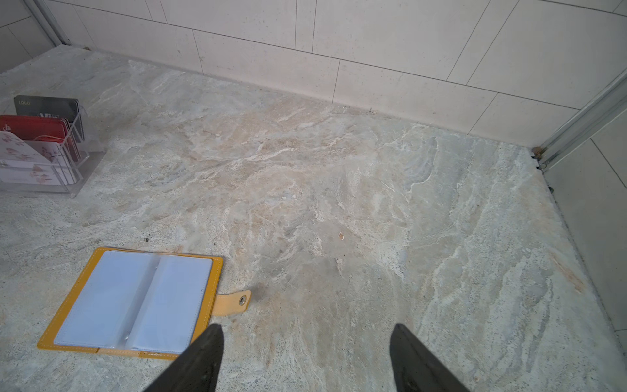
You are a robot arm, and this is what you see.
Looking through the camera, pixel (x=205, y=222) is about 0.314 m away.
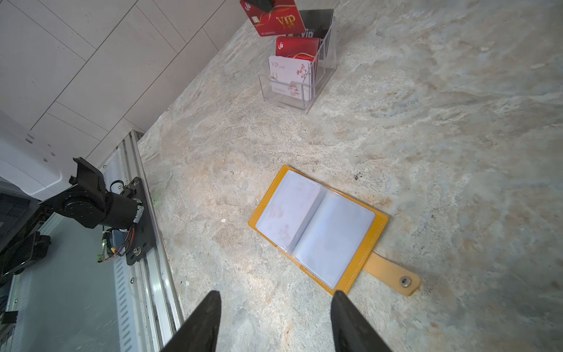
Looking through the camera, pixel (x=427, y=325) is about 0.184 m away.
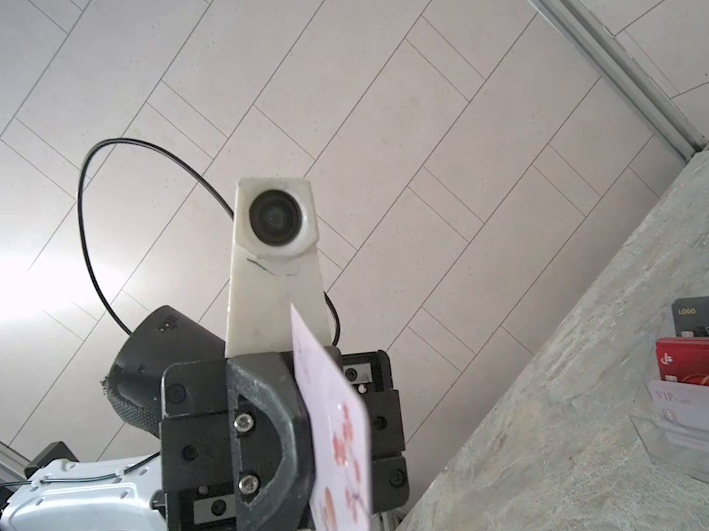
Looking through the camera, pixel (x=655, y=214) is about 0.624 m away.
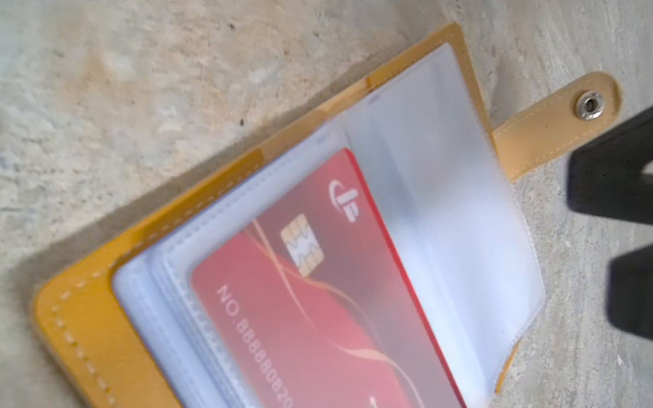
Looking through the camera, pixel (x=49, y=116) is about 0.080 m away.
